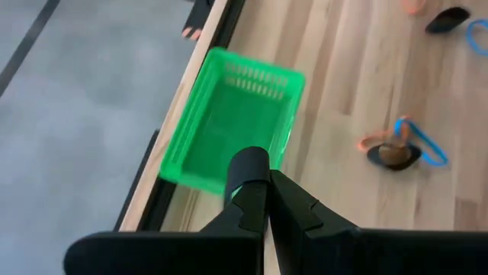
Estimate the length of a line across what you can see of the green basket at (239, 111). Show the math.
Real size ≈ 14.9 cm
Opposite edges: (212, 192), (253, 59)
Apparent size = √((253 - 212)² + (192 - 59)²) = 139 px
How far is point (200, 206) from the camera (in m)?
0.28
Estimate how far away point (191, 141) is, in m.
0.29
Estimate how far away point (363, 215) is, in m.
0.28
